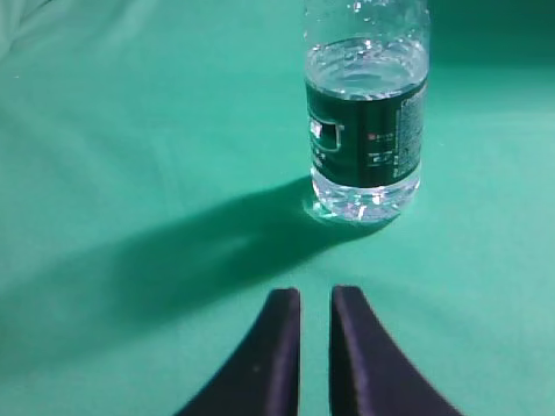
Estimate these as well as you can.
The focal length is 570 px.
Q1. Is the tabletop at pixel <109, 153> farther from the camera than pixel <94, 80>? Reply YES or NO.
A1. NO.

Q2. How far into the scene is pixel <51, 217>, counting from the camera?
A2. 35.3 cm.

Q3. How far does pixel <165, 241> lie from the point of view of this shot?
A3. 32.8 cm.

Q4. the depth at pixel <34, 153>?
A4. 40.3 cm.

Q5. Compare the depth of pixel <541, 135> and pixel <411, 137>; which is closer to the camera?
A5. Pixel <411, 137>.

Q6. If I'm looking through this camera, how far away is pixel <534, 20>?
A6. 48.2 cm.

